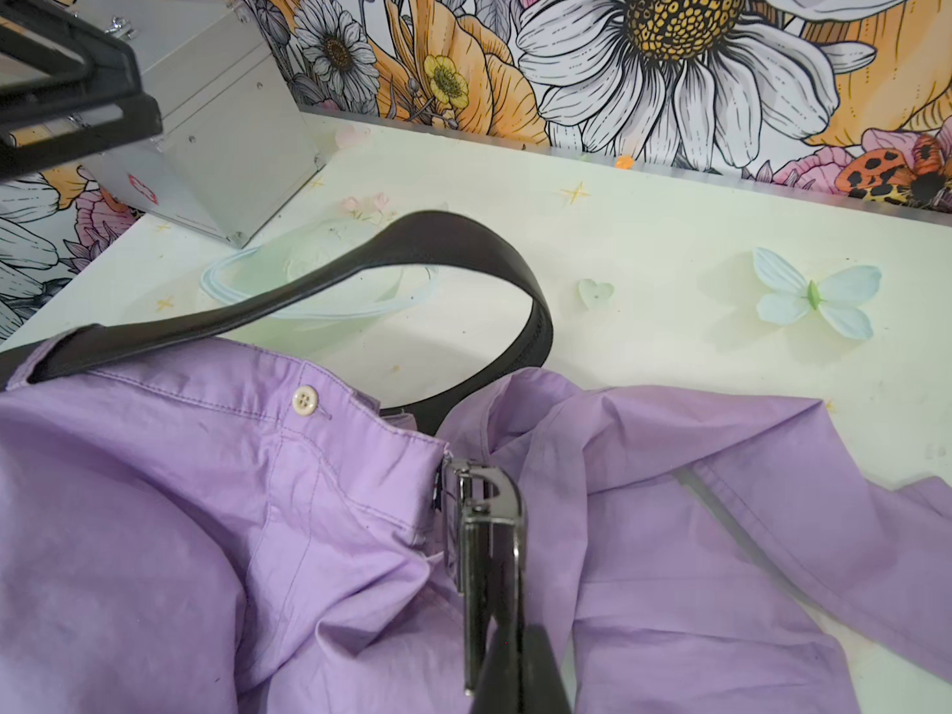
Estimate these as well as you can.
Q: Relative to the hand, does the fabric seen at (x=202, y=584) fall on the left or right?
A: left
Q: Would the hand remain short of the fabric seen at (x=202, y=584) following a 30 millimeters forward move along its axis?
A: yes
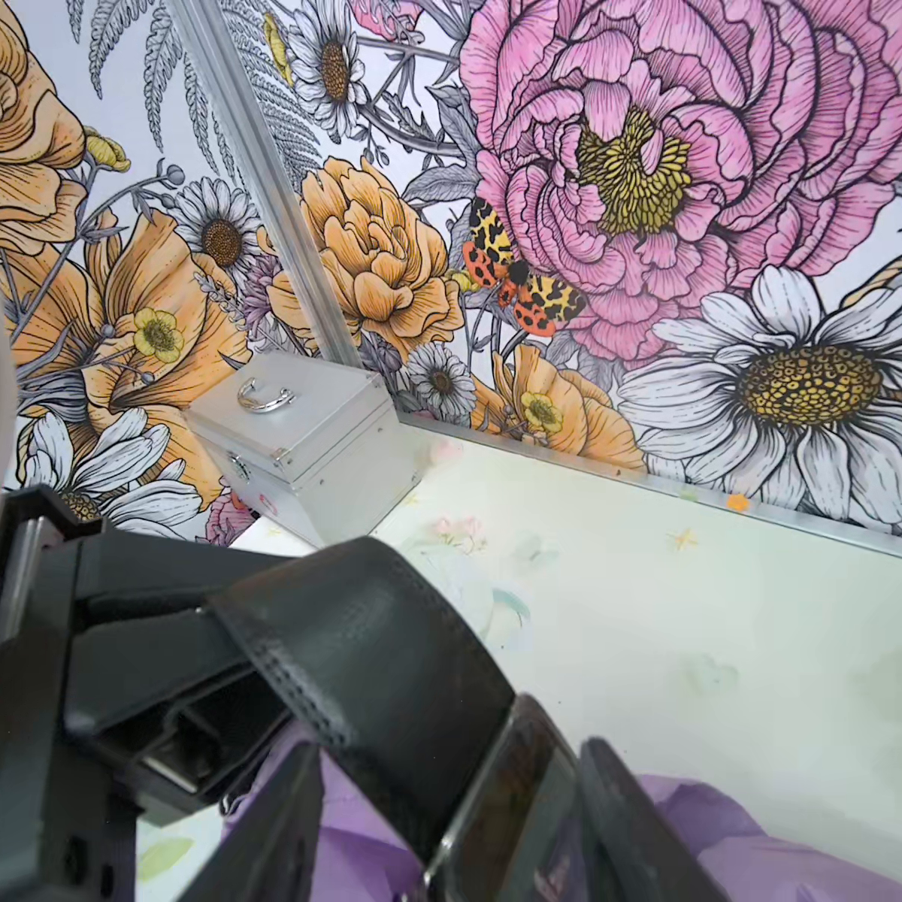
Q: Relative to the hand, does the strap seen at (x=364, y=649) fall on the left or right?
A: left
